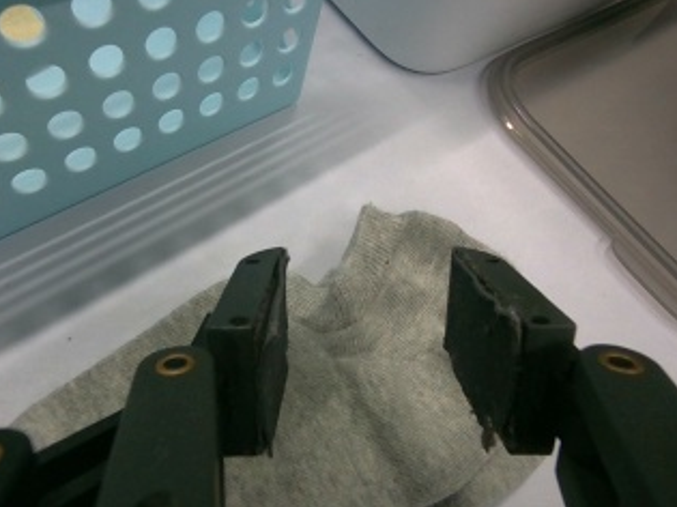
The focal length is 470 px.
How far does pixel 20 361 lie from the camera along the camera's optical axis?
5.08 inches

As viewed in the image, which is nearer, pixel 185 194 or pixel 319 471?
pixel 319 471

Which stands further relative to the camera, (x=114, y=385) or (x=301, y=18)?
(x=301, y=18)

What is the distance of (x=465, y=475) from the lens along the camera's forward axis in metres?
0.132

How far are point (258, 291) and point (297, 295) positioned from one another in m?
0.062

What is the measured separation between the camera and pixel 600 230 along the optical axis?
0.640ft

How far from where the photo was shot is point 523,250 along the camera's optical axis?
18.3cm

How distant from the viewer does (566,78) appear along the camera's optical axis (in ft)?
0.764

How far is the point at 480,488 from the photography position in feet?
0.442

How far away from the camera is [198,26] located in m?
0.125

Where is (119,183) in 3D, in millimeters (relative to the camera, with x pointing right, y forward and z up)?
(-75, 157, 24)

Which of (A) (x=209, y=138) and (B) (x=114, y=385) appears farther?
(A) (x=209, y=138)

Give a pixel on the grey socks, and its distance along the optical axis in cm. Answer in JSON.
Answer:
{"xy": [370, 370], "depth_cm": 12.7}

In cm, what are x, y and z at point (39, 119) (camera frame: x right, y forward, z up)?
(-7.5, 11.6, 3.4)

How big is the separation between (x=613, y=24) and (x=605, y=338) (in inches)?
7.60

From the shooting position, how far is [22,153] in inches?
4.75

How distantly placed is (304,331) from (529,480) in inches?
3.12

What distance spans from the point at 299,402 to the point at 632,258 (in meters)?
0.151
